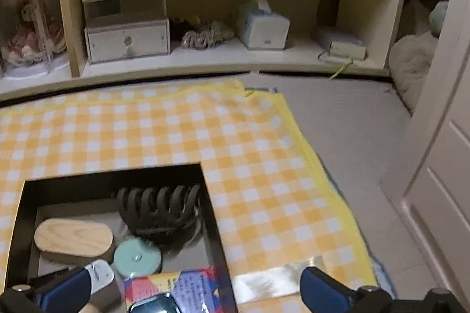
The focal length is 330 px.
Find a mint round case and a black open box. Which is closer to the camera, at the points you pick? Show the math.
Mint round case: pixel (137, 257), depth: about 33.1 cm
Black open box: pixel (14, 235), depth: about 29.0 cm
Comparison: 29.0 < 33.1
Answer: black open box
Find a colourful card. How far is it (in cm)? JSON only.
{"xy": [191, 288], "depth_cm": 30.4}
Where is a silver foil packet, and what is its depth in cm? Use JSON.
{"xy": [266, 283], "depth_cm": 32.0}
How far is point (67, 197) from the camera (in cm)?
35.6
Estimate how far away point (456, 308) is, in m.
0.066
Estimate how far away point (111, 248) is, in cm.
33.0
